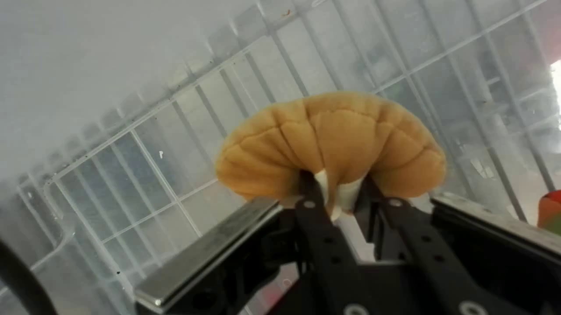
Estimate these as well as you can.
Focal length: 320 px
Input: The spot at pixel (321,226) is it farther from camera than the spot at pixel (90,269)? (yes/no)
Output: no
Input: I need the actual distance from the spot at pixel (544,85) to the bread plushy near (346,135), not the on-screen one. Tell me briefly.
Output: About 123 mm, straight-line.
